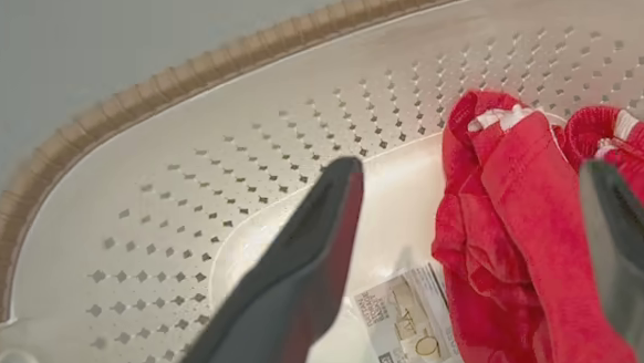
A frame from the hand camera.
**Question:** The spot at x=624, y=70 vs the spot at x=426, y=155: is the first one farther from the camera?
**Answer:** no

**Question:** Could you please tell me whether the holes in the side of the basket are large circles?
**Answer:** No, the holes are small and diamond-shaped.

**Question:** Could you check which is nearer to the camera, the spot at x=297, y=79 or the spot near x=522, y=263?
**Answer:** the spot at x=297, y=79

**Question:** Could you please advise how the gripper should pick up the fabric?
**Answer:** Pinch a fold gently and lift slowly.

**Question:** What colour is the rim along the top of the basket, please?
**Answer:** The rim is tan or light brown.

**Question:** How much farther into the scene does the paper label near x=406, y=330 lie than the spot at x=78, y=355?
**Answer:** around 11.1 centimeters

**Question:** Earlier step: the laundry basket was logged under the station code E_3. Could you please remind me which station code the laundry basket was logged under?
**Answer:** Station code E_3.

